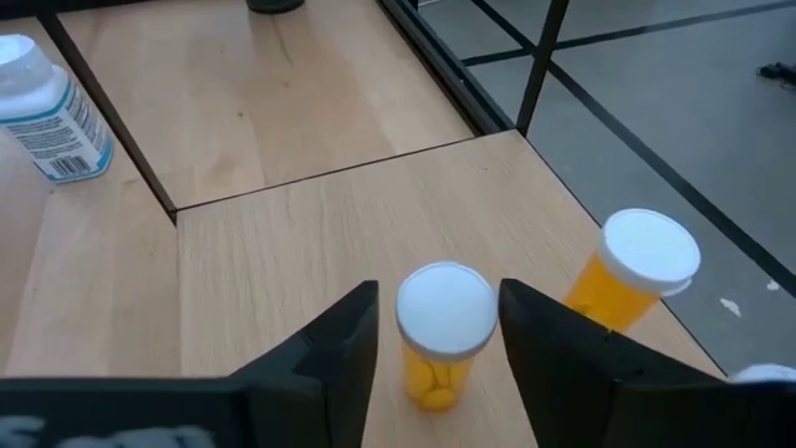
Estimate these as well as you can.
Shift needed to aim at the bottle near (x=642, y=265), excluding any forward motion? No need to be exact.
right: 6 cm, up: 1 cm
